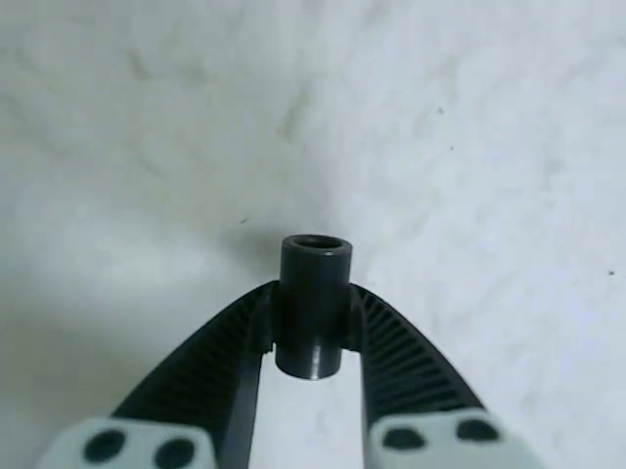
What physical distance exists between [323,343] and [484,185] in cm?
6.9

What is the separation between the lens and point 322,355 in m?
0.122

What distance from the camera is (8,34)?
0.118 meters

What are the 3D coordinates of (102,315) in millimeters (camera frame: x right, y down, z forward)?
(-73, 27, 147)

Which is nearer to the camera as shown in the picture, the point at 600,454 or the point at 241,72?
the point at 241,72

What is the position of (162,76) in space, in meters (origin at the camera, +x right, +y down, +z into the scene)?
(-0.045, -0.044, 0.124)

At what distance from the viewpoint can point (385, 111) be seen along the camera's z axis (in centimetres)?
12.8

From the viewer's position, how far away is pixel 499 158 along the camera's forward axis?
0.133m

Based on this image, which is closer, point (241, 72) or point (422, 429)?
point (422, 429)

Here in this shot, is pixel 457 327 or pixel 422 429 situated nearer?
pixel 422 429

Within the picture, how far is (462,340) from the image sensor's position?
0.154m

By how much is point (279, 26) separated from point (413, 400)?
10.0 centimetres

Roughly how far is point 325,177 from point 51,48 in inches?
3.28

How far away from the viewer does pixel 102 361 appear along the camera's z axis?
6.03 inches

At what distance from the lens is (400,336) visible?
104 millimetres

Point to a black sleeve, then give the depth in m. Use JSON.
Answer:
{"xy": [313, 258], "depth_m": 0.115}

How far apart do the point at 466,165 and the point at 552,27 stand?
0.043m

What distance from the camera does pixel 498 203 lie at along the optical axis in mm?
138
